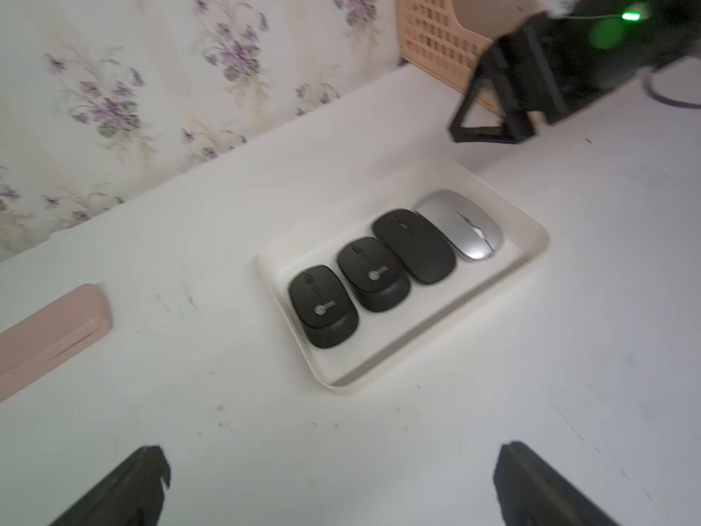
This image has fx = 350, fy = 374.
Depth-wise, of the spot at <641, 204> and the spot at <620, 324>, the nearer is the spot at <620, 324>.
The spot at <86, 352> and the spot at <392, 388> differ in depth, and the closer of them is the spot at <392, 388>.
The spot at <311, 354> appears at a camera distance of 357 millimeters.
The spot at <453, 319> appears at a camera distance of 340 millimeters.
